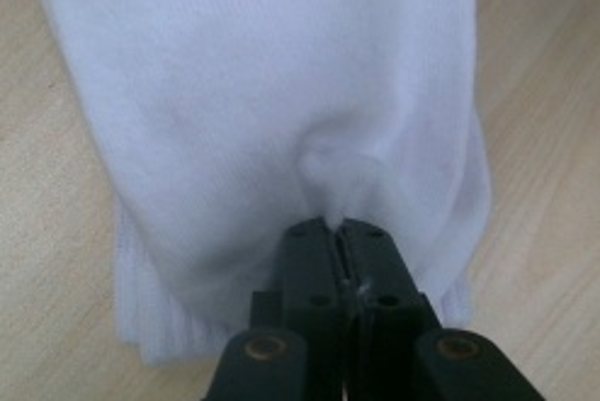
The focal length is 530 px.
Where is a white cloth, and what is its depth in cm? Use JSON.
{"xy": [268, 54], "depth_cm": 10.5}
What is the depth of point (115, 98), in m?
0.103
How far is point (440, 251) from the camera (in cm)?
12.1
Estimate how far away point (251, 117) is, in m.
0.105
